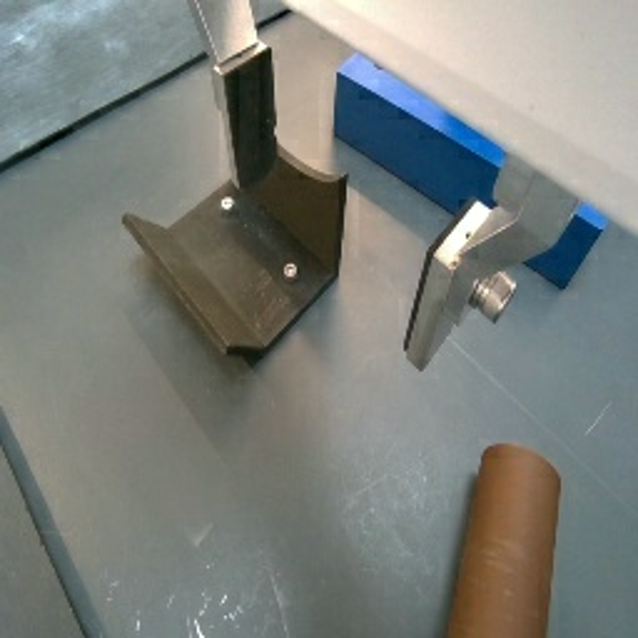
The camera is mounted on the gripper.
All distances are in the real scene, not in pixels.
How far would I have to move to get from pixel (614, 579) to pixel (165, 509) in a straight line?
25.2 cm

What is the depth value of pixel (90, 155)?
36.0 cm

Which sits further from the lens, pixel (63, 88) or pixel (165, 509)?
Pixel (63, 88)

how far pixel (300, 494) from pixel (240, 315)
10.2 cm

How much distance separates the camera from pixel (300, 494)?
22.9 cm

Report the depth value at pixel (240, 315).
27.6 cm

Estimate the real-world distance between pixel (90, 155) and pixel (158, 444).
23.8 cm

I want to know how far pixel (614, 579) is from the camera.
21.2 cm

